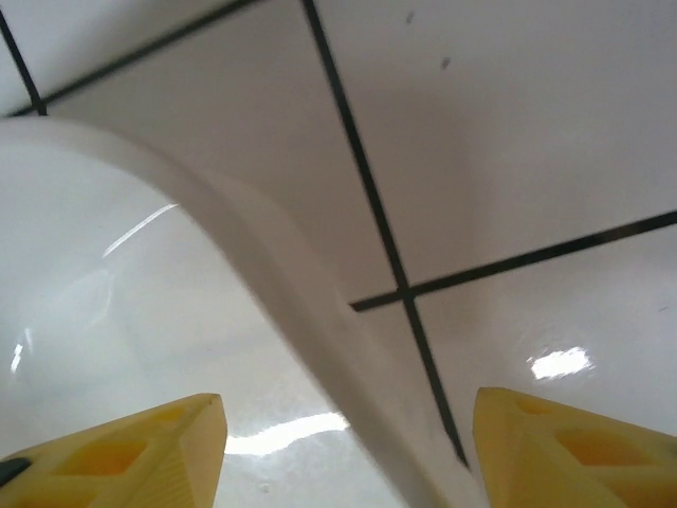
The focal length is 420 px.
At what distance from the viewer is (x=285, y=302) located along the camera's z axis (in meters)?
0.142

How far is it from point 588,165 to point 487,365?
0.067 m

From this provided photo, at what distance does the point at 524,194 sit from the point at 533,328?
1.64 inches

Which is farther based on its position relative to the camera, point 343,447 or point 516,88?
point 343,447

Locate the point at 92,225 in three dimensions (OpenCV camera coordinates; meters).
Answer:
(-0.088, -0.012, 0.149)

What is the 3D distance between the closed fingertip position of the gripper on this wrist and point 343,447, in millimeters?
66

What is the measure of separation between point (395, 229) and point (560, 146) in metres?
0.052

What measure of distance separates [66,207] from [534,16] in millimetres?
163

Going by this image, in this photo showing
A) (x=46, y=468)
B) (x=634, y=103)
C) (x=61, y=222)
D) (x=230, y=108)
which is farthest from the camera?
(x=61, y=222)

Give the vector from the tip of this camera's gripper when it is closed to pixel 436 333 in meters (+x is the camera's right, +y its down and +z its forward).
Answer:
(0.030, -0.010, 0.042)

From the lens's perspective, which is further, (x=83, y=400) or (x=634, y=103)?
(x=83, y=400)

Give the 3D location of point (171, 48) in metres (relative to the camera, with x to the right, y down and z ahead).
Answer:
(-0.052, -0.066, 0.131)

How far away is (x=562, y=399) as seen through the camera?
13.2cm

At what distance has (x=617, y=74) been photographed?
0.111 metres

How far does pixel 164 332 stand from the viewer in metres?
0.153

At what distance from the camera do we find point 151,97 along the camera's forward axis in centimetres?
13.5

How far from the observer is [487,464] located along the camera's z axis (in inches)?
3.39

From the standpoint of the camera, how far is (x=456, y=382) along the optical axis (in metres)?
0.137

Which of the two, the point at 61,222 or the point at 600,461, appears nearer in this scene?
the point at 600,461

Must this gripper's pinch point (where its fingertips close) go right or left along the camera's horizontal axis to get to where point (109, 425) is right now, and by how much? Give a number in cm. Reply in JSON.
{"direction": "left", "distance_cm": 4.2}

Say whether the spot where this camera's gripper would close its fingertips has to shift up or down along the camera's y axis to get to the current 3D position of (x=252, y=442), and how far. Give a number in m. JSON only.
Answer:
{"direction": "down", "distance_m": 0.035}

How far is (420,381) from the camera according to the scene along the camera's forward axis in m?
0.139

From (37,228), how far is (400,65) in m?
0.141

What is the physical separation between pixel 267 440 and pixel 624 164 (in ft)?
0.483

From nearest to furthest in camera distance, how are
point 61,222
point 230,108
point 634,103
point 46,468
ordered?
point 46,468, point 634,103, point 230,108, point 61,222

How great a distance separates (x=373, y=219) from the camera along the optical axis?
13.1 centimetres

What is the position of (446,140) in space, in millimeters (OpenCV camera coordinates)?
(32, -35, 122)
